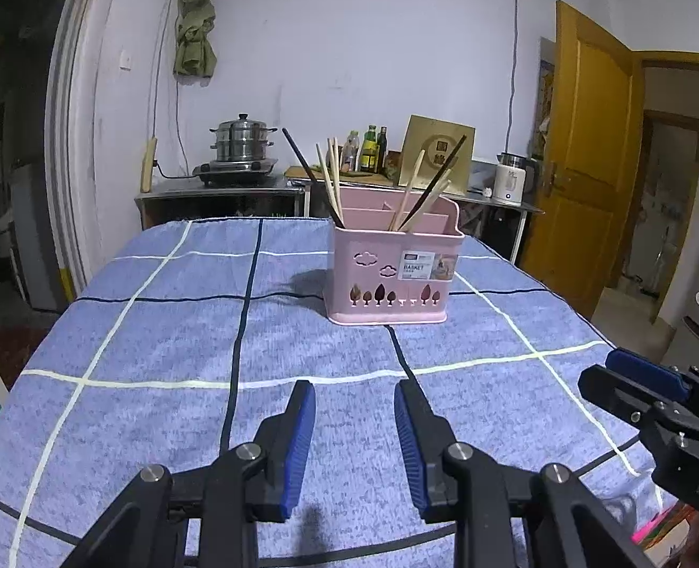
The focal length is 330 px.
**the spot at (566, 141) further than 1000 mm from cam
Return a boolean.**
True

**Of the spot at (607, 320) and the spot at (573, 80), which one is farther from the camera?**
The spot at (607, 320) is more distant.

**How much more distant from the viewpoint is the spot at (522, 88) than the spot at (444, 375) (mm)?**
The gap is 1194 mm.

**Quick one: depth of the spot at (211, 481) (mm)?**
Around 60 mm.

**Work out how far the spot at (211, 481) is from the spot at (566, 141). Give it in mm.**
Close to 1855 mm.

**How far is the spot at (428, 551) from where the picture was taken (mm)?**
Depth: 142 mm.

